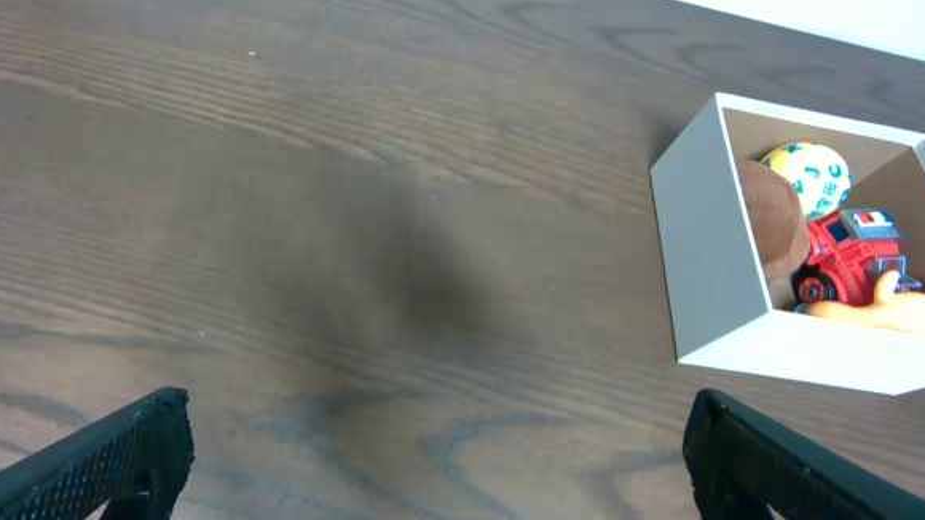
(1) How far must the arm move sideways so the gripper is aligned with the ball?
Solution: 28.9cm right, approximately.
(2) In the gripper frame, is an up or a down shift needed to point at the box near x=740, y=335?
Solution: Shift down.
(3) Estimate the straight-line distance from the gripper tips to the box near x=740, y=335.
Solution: About 32.0cm straight-line.
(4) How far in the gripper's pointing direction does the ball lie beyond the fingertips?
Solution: I'd say 31.1cm.
